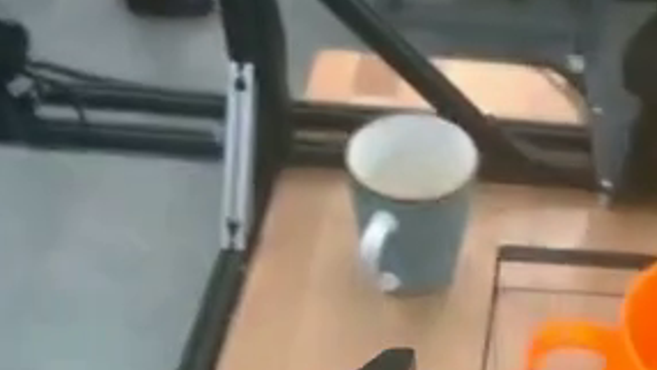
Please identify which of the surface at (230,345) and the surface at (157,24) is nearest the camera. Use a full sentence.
Checking the surface at (230,345) against the surface at (157,24), the one with less depth is the surface at (230,345).
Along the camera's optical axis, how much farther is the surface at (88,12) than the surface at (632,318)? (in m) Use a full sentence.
Relative to the camera, the surface at (88,12) is deeper than the surface at (632,318) by 2.171 m.
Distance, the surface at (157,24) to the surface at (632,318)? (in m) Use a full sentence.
The straight-line distance between the surface at (157,24) and the surface at (632,318) is 2.251 m.
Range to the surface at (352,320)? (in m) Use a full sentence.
From the lens, the surface at (352,320) is about 0.587 m away.
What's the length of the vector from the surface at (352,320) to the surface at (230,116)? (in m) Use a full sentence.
The actual distance between the surface at (352,320) and the surface at (230,116) is close to 0.195 m.
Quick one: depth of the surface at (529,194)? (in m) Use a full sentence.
The distance between the lens and the surface at (529,194) is 0.676 m.
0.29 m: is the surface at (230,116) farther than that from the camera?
yes
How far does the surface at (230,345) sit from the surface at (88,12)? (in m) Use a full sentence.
The 3D distance between the surface at (88,12) and the surface at (230,345) comes to 2.081 m.
